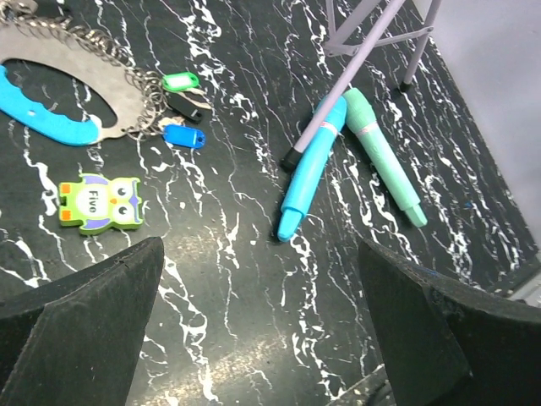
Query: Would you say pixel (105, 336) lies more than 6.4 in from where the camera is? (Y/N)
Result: N
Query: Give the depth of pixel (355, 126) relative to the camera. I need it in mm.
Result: Approx. 499 mm
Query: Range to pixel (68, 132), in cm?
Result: Approx. 32.4 cm
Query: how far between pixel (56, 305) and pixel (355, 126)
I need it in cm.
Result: Approx. 48.5 cm
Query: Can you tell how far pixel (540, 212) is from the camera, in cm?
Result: Approx. 68.0 cm
